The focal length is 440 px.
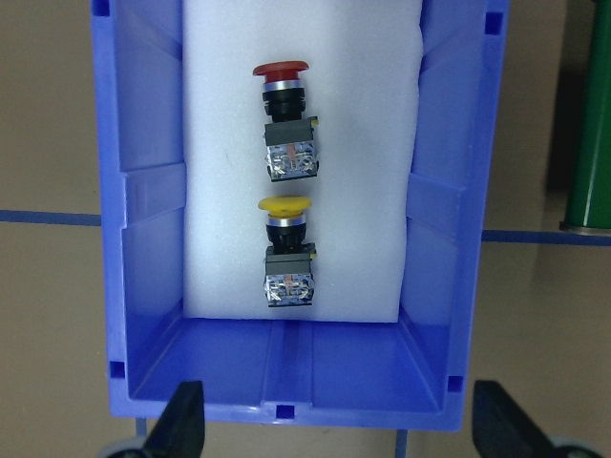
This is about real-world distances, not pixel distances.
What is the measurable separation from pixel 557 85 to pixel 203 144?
0.922 ft

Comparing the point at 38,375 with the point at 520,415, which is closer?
the point at 520,415

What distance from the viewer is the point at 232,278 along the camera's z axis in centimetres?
34.6

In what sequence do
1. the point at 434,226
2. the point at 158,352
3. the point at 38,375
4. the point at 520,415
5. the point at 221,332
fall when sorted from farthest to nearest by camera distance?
the point at 38,375
the point at 221,332
the point at 158,352
the point at 434,226
the point at 520,415

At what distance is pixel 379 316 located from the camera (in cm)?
35.3

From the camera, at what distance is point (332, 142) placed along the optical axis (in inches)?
12.91

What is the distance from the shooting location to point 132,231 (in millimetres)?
245

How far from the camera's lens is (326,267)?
34.6cm

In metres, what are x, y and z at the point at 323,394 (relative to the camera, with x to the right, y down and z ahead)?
(0.009, 0.098, 0.265)

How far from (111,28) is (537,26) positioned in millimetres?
309

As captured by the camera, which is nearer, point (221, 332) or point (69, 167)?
point (221, 332)

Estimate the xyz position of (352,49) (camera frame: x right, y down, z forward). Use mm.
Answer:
(32, -130, 316)

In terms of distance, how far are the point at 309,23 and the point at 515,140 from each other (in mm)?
189

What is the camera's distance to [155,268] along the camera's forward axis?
28.3cm

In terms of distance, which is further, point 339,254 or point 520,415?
point 339,254

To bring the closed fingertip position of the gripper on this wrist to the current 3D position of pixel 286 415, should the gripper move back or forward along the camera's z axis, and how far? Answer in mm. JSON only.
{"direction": "forward", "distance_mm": 93}

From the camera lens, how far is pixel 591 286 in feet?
1.262

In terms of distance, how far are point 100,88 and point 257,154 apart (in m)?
0.128

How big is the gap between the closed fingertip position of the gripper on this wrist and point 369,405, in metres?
0.107

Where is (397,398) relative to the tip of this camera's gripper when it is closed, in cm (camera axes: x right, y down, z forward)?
(4.1, 4.2, 10.2)

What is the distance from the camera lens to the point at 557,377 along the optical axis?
40.1 cm

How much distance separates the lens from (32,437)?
405 mm

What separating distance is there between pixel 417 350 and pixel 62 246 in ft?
0.977

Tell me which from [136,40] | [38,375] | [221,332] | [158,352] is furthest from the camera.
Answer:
[38,375]

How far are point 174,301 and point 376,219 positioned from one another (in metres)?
0.163

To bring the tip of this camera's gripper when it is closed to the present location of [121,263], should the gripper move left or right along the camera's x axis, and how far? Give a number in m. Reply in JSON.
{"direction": "left", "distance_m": 0.112}

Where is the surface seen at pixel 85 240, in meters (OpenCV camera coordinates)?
(-0.187, 0.008, 0.372)
